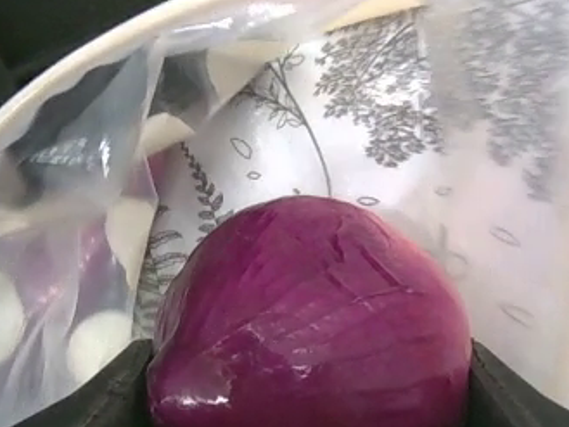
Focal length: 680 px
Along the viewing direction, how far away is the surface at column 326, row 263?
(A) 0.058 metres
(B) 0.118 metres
B

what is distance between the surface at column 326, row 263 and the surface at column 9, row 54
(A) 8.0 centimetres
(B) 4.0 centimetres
A

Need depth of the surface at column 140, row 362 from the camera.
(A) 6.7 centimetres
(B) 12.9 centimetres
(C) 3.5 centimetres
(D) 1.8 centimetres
B

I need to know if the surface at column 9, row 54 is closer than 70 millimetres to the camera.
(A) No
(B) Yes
A

